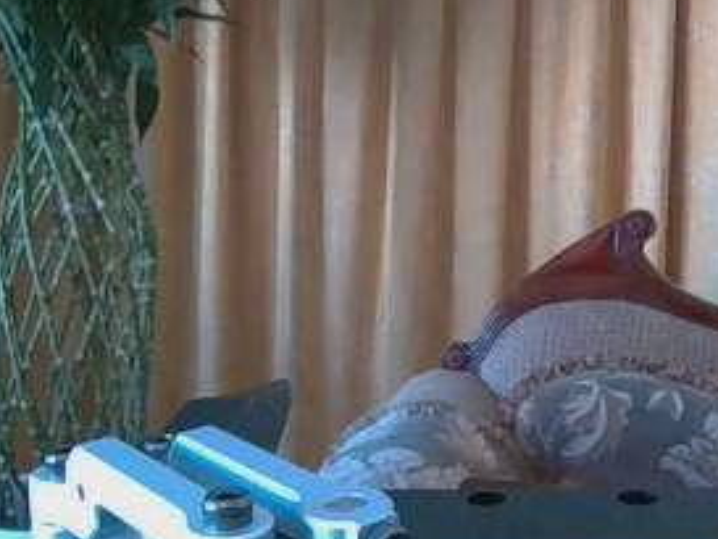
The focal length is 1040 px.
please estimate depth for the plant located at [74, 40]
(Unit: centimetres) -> 187.7 centimetres.
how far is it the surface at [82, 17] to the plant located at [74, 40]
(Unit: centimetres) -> 4.9 centimetres.
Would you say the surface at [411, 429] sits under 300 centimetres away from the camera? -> Yes.
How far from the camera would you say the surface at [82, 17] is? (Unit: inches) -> 72.9 inches.
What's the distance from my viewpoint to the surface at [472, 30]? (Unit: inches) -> 94.2 inches.
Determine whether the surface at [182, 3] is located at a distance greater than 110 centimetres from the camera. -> Yes.
